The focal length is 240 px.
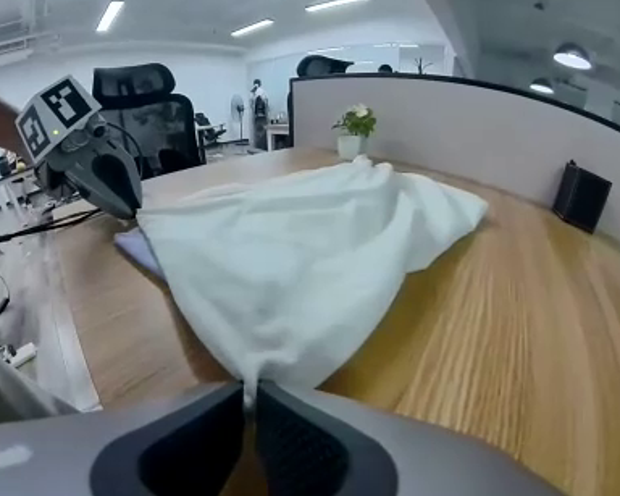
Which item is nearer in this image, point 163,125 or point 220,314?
point 220,314

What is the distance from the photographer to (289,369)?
0.12m

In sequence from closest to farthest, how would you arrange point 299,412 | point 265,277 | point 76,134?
point 299,412 < point 265,277 < point 76,134

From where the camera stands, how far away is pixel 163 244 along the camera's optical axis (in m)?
0.19

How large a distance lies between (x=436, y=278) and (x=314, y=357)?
13.7 cm

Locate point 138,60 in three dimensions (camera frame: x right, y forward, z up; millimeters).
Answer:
(-3226, 3489, 3946)

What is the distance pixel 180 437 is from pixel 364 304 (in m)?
0.12

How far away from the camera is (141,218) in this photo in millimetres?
241

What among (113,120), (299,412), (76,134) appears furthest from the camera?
(113,120)

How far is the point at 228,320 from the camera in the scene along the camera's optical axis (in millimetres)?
130

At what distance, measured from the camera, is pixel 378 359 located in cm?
13.5

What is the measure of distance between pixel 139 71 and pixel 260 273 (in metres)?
1.14

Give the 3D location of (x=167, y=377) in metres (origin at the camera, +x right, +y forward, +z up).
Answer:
(-0.074, 0.104, -0.070)

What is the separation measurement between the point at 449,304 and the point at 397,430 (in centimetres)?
14.0

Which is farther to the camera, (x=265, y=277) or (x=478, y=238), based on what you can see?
(x=478, y=238)

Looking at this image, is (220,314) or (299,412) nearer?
(299,412)

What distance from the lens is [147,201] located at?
1.117ft

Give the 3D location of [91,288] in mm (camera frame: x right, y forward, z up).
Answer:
(-185, 154, -33)

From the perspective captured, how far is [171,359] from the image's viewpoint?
11.5 cm

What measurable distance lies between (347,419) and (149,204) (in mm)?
391

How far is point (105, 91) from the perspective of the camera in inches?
24.67

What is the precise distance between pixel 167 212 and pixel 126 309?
0.14 m

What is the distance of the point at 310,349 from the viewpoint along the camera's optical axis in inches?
4.91
